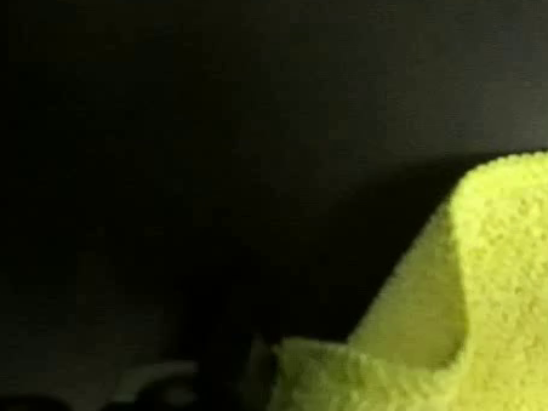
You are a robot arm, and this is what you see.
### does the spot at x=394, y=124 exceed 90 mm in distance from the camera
yep

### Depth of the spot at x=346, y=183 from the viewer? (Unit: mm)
The camera is 164 mm from the spot at x=346, y=183.

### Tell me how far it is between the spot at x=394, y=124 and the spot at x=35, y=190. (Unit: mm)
Straight line: 65 mm.

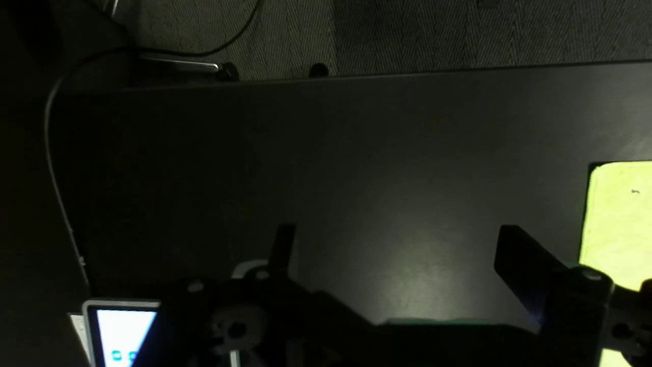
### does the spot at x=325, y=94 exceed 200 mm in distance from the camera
yep

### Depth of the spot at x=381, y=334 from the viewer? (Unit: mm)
The camera is 83 mm from the spot at x=381, y=334.

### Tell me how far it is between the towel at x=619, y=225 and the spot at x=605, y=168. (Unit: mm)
Straight line: 75 mm.

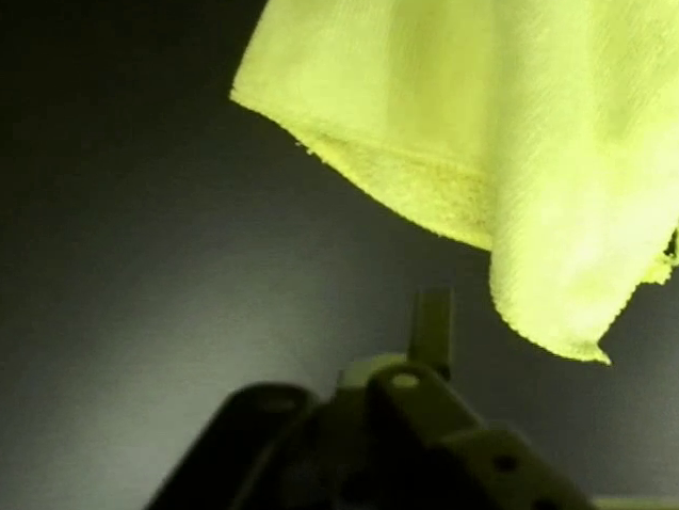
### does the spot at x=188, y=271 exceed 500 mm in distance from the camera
nope

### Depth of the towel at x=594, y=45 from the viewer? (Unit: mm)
The camera is 240 mm from the towel at x=594, y=45.

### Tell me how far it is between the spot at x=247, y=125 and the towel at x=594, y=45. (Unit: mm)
Straight line: 127 mm.

